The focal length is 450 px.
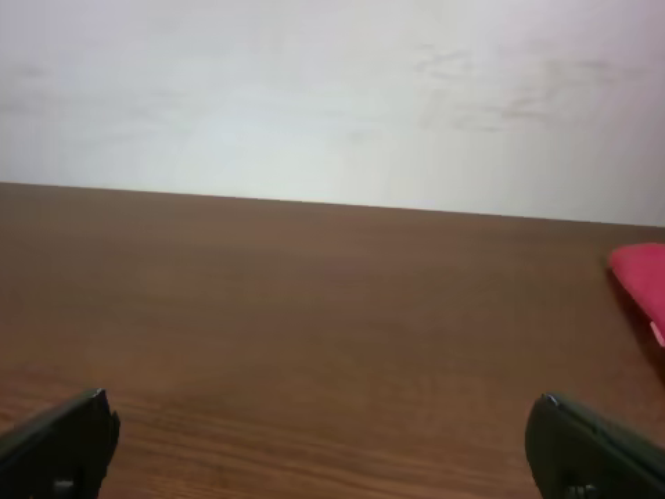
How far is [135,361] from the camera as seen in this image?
0.36m

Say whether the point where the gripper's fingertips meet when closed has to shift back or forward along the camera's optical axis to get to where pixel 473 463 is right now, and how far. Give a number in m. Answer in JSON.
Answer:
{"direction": "forward", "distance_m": 0.185}

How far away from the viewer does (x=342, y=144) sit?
60.1 cm

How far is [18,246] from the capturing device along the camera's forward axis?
1.730 ft

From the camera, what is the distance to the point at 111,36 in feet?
1.90

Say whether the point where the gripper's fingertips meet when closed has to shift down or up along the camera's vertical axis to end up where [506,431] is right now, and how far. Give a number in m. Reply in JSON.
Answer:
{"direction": "down", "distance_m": 0.086}

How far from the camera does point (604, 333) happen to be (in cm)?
39.2

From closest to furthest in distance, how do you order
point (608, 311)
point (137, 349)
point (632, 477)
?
point (632, 477) → point (137, 349) → point (608, 311)

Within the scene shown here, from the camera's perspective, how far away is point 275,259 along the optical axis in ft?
1.64

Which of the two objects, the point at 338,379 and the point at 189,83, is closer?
the point at 338,379

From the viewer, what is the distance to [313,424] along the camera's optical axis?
303mm

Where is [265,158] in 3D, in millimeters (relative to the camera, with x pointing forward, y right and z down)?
(627, -94, -127)

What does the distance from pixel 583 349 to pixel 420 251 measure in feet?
0.65

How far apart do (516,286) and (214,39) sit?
0.46 metres

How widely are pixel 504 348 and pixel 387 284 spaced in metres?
0.13

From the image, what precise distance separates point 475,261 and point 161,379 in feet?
1.12

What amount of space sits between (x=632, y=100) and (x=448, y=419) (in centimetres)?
44.7

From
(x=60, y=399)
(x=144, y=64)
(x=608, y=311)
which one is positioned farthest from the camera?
(x=144, y=64)

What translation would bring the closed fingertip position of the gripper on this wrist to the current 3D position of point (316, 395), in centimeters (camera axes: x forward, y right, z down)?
(23.2, -0.9, 7.2)

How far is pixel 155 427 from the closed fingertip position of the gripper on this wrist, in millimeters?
250

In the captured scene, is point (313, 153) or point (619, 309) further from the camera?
point (313, 153)

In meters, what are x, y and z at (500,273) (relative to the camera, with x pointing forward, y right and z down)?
(0.477, 0.177, 0.025)

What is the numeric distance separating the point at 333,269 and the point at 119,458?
269mm

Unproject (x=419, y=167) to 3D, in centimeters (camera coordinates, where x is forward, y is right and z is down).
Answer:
(59.9, 11.4, -10.9)

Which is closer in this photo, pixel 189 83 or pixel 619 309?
pixel 619 309

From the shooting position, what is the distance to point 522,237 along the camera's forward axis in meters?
0.55

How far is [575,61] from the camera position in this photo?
51.4 centimetres
